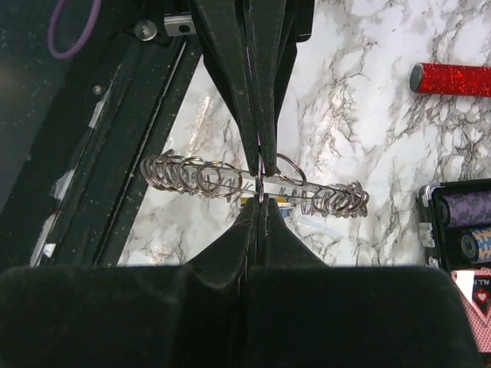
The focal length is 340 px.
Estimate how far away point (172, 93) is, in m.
0.45
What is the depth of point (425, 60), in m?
0.47
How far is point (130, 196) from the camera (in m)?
0.43
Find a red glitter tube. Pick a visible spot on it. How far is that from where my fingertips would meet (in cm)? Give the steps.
Where the fingertips would meet: pixel (262, 205), depth ≈ 14.9 cm
Red glitter tube: pixel (430, 79), depth ≈ 43.2 cm
Ahead = object depth - fingertip depth = 43.2 - 14.9 = 28.3 cm
Right of the fingertips ≈ 20.1 cm
Down from the fingertips ≈ -12.2 cm
Straight-line distance = sqrt(ahead^2 + right^2 + down^2) = sqrt(28.3^2 + 20.1^2 + (-12.2)^2) = 36.8 cm
